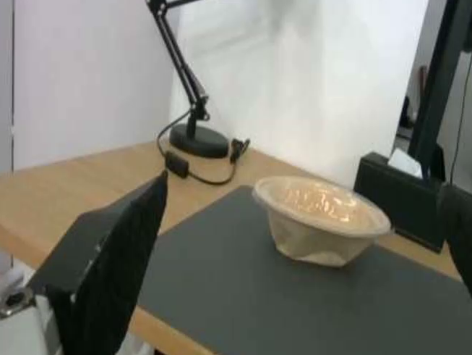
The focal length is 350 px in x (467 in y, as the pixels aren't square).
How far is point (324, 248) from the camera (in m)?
0.509
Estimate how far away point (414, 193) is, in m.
0.715
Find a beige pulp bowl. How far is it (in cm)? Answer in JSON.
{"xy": [324, 224], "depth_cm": 47.5}
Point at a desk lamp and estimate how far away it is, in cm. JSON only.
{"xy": [194, 139], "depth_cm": 84.2}
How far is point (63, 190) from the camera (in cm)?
53.9
